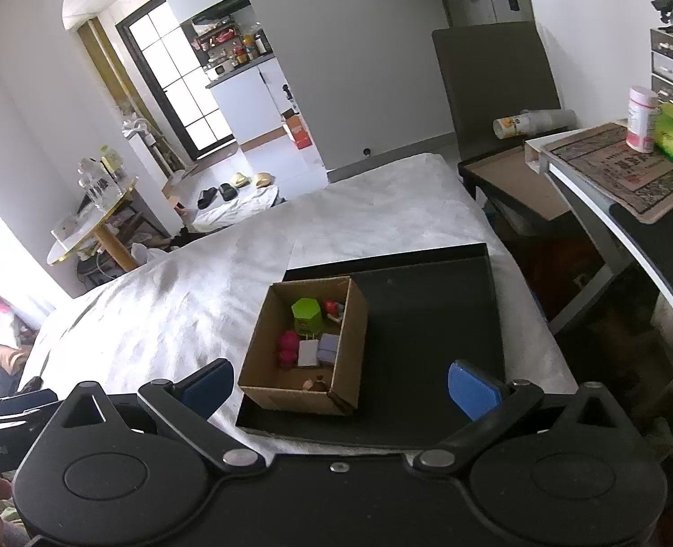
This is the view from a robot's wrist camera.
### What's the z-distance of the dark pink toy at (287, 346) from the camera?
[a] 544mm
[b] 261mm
a

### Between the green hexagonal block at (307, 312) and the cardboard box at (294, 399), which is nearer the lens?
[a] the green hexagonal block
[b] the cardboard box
b

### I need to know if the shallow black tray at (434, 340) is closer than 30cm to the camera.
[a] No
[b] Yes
a

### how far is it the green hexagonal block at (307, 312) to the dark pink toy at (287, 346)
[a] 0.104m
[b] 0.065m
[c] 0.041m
b

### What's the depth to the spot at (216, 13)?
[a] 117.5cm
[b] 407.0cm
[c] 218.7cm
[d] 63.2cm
c

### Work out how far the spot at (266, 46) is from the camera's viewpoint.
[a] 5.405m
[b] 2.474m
b

